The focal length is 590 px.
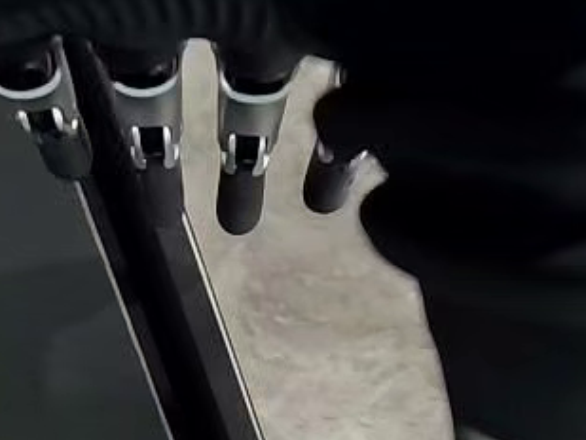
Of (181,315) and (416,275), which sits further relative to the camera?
(181,315)

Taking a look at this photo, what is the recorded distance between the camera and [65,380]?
0.315m

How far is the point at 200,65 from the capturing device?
284mm

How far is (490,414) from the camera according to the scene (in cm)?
7.4

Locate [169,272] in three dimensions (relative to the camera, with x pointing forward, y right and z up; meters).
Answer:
(0.293, -0.062, -0.026)

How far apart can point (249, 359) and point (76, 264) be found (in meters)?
0.107

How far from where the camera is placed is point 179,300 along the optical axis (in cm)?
29.3

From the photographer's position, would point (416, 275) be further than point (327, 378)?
No

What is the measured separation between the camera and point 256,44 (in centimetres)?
7.5

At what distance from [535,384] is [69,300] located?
0.937 ft

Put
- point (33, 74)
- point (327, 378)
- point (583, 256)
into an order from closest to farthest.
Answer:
point (583, 256) → point (33, 74) → point (327, 378)

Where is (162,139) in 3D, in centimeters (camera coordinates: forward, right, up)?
(15.7, -3.4, 2.0)

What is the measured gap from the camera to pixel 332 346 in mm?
273

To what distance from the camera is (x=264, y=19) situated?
7.0cm

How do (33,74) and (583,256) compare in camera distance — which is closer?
(583,256)

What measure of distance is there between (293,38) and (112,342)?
266mm

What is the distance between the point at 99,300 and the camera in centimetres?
30.4

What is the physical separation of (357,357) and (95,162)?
0.531ft

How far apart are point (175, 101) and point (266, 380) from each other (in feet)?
0.572

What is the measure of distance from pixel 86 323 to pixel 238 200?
18.1 cm

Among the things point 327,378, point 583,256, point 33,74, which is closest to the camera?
point 583,256

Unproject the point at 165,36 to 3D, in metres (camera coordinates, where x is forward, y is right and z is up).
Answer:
(0.078, -0.016, 0.022)

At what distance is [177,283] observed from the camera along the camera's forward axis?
292 mm
